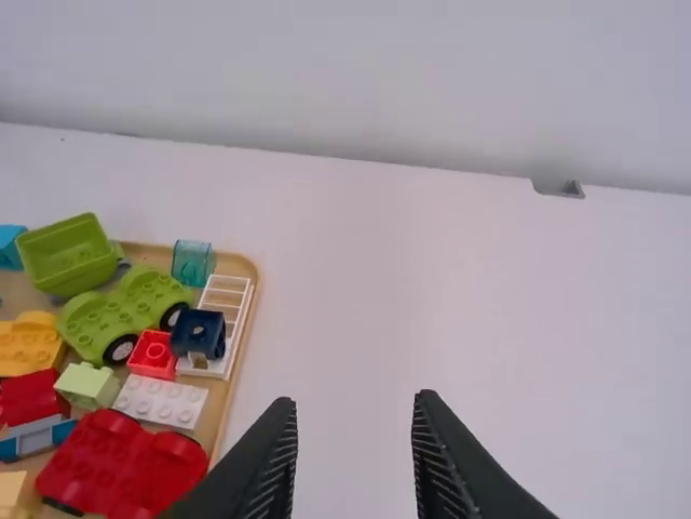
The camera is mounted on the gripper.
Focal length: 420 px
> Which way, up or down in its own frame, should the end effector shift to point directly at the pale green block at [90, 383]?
down
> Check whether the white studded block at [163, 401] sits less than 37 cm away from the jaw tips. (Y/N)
Y
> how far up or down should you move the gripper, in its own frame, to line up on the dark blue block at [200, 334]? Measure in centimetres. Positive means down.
11
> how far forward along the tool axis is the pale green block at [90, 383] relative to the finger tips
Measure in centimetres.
16
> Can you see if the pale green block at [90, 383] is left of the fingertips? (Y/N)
Y
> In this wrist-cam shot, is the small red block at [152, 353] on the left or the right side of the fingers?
left
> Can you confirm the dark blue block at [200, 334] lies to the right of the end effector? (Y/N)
N
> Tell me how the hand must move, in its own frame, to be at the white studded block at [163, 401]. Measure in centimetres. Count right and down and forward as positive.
[-14, 16, 16]
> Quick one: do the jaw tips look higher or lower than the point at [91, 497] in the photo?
higher
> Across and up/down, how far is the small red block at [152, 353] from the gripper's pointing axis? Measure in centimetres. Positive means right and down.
[-16, 13]
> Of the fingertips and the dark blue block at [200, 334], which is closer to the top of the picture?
the dark blue block at [200, 334]
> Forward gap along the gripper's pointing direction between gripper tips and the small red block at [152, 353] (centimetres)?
19
